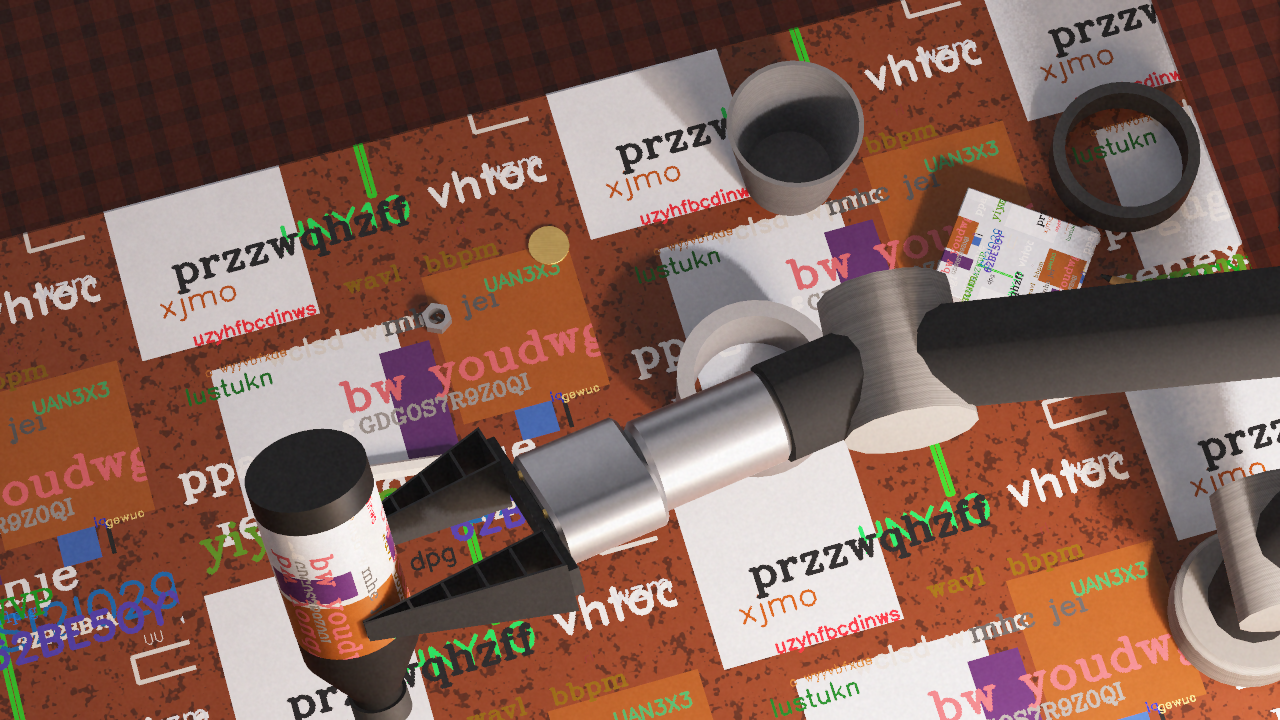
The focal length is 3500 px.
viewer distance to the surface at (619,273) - 2.15 m
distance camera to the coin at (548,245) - 2.16 m
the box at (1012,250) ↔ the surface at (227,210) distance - 0.48 m
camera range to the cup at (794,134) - 2.18 m
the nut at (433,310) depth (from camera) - 2.14 m
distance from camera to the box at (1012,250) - 2.13 m
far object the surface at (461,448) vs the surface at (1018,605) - the surface at (1018,605)
